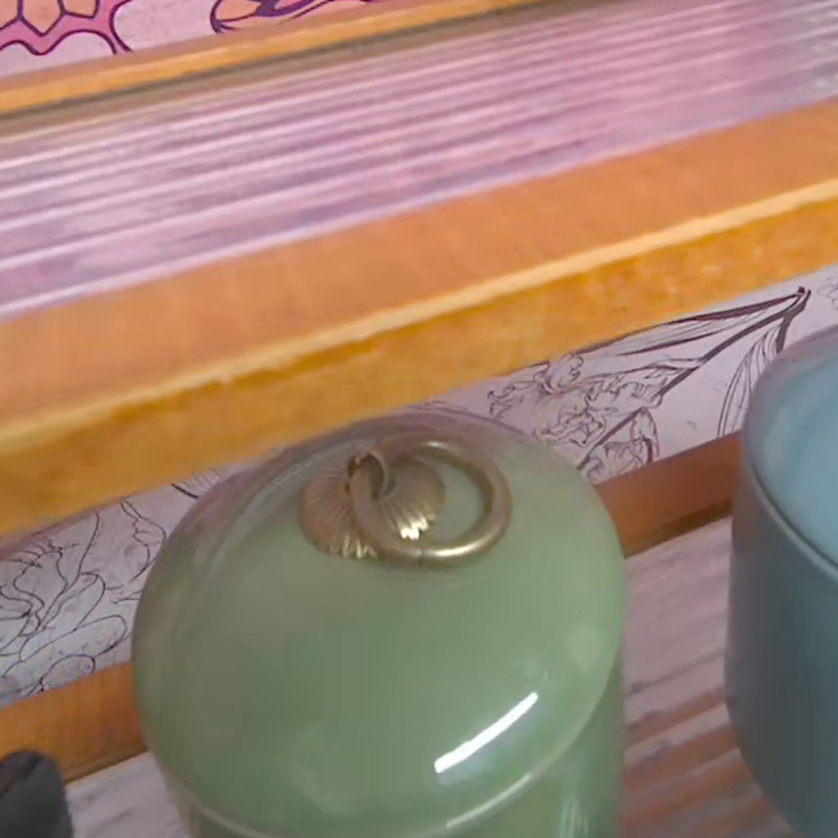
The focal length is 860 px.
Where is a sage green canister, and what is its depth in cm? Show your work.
Location: (379, 623)
Endpoints: (148, 738), (622, 742)
Apparent span = sqrt((622 - 148)**2 + (742 - 738)**2) = 474 px
Physical span ~ 6.6 cm
Distance = focal length * physical span / apparent span = 860 * 6.6 / 474 = 12.0 cm
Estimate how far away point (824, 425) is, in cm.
14.3
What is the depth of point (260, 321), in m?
0.072
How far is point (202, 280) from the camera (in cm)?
7.8
